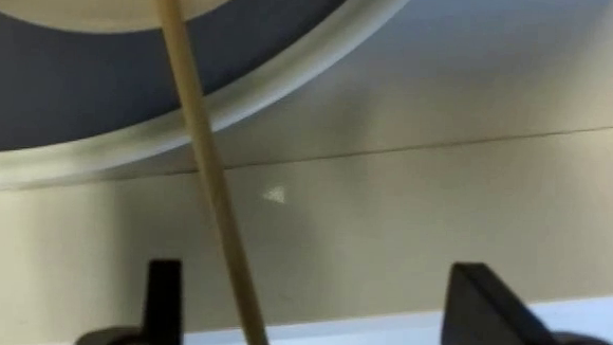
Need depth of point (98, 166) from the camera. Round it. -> Around 15 in
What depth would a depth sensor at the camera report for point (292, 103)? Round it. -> Around 16 in
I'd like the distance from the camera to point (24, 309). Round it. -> Around 16 in
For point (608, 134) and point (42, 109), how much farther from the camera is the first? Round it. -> Around 4 in
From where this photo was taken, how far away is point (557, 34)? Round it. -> Around 15 in
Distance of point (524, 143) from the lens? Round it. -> Around 18 in
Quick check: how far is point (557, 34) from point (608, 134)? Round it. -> Around 4 in
